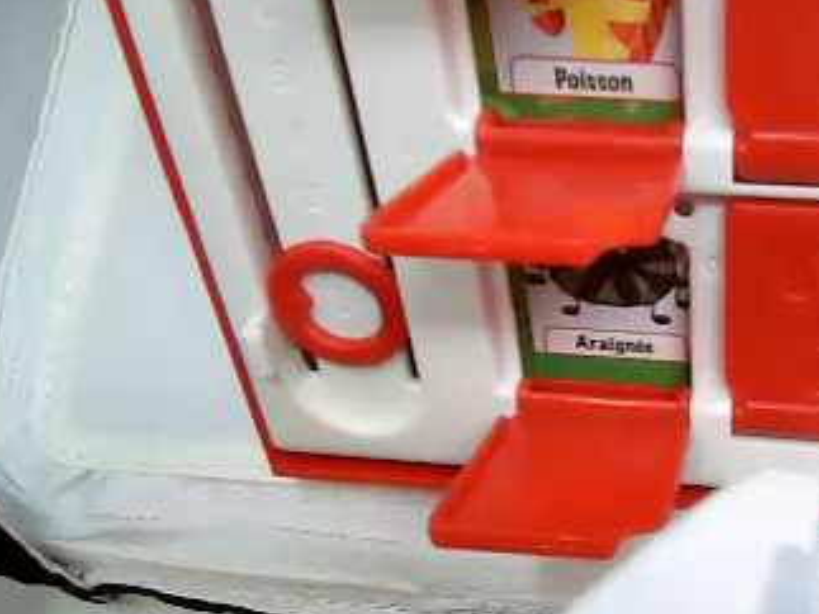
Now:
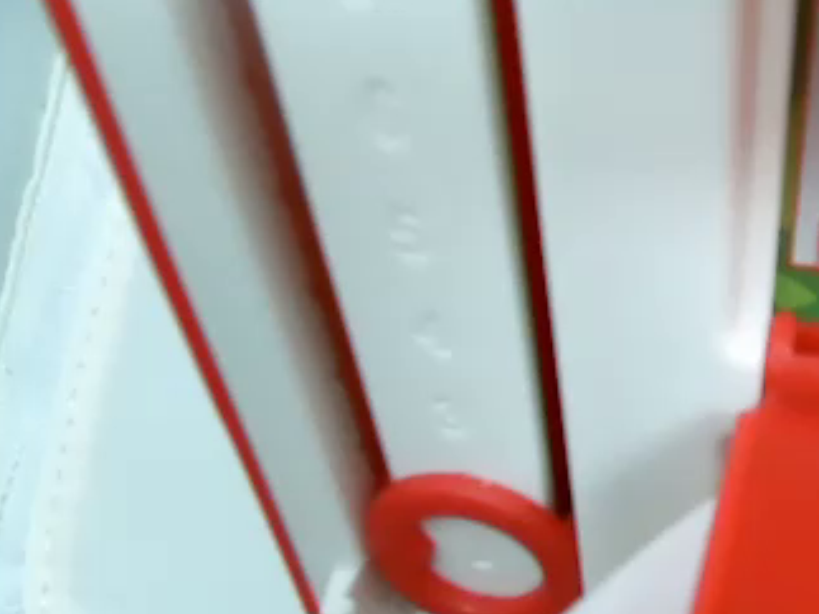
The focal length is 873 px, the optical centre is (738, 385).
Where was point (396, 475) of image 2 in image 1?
[285, 246]
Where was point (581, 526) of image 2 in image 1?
[400, 267]
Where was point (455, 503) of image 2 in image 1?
[322, 260]
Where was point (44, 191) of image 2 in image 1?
[40, 146]
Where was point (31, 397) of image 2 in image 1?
[34, 287]
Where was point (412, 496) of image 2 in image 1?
[295, 258]
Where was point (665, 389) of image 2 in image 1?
[429, 159]
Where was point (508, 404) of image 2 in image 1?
[348, 186]
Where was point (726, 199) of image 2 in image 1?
[437, 37]
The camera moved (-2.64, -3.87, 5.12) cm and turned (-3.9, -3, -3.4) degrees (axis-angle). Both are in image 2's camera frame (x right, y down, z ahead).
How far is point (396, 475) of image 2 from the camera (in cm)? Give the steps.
In image 1: (285, 246)
Lens distortion: small
Without the rotation = (285, 246) rotated by (3.9, 3, 3.4) degrees = (346, 163)
Shift in y = 163 − 475 = -312 px
Pixels from centre = 163 − 385 = -222 px
Depth = (focal length × move down − pixels from centre × move ahead) ÷ shift = (873 × (-3.87) − (-222) × 5.12) ÷ (-312) = (-3378.51 − (-1136.64)) ÷ (-312) = -2241.87 ÷ (-312) = 7.2 cm
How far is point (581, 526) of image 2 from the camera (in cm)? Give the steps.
In image 1: (400, 267)
Lens distortion: small
Without the rotation = (400, 267) rotated by (3.9, 3, 3.4) degrees = (457, 190)
Shift in y = 190 − 526 = -336 px
Pixels from centre = 190 − 385 = -195 px
Depth = (focal length × move down − pixels from centre × move ahead) ÷ shift = (873 × (-3.87) − (-195) × 5.12) ÷ (-336) = (-3378.51 − (-998.4)) ÷ (-336) = -2380.11 ÷ (-336) = 7.1 cm
